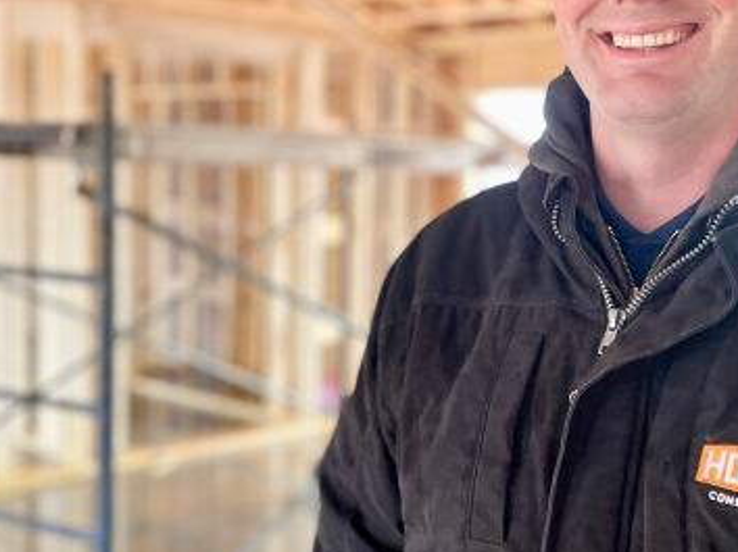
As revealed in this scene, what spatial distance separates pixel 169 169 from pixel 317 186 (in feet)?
5.03

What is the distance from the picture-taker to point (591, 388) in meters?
1.13

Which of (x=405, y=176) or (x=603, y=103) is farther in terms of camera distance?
(x=405, y=176)

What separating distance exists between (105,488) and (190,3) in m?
4.19

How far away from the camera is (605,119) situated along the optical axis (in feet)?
4.07

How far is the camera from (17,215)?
645 centimetres

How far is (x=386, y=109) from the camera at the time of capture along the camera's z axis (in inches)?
314

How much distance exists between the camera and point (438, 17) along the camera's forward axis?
23.9 feet

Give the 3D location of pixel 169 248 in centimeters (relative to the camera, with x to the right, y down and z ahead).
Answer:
(-145, -20, 884)

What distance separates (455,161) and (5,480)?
2989 mm

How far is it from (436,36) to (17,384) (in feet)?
11.0

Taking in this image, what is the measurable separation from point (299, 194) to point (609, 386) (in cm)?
655

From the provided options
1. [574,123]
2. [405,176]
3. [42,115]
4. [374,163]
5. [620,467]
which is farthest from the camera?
[405,176]

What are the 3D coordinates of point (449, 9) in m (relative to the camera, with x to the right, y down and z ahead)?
(0.47, -1.56, 7.10)

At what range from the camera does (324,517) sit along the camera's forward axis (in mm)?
1544

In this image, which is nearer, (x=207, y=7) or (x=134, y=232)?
(x=207, y=7)

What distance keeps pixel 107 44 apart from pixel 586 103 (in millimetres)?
6103

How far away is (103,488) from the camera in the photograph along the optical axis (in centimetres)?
298

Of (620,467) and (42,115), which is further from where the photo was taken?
(42,115)

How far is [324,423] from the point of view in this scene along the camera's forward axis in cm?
767

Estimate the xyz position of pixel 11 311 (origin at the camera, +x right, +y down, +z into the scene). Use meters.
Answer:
(-1.87, 0.19, 6.36)

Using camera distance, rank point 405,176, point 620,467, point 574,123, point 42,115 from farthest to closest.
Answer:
point 405,176, point 42,115, point 574,123, point 620,467

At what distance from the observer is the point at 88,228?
640 centimetres
